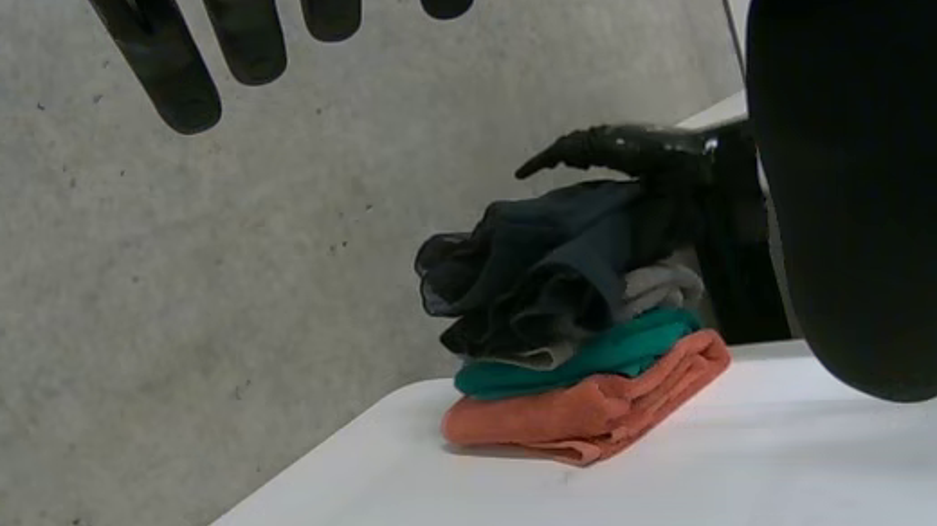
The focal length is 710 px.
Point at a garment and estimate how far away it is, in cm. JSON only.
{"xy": [673, 285], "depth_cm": 61.2}
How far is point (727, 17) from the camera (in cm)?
240.8
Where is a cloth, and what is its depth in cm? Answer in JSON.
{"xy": [581, 424], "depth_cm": 56.0}
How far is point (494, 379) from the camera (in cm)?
64.0
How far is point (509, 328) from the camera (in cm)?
57.8
